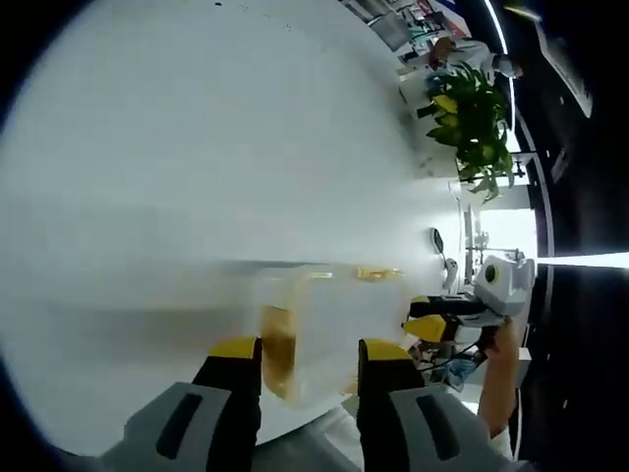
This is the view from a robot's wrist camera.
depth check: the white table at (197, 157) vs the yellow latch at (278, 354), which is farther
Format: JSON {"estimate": "white table"}
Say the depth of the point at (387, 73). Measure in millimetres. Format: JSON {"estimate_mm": 451}
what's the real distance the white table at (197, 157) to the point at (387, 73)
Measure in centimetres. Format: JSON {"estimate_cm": 64.1}
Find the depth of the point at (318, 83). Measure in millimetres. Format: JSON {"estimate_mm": 237}
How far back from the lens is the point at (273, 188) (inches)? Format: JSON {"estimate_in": 7.4}
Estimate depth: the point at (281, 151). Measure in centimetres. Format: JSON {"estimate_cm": 19.5}
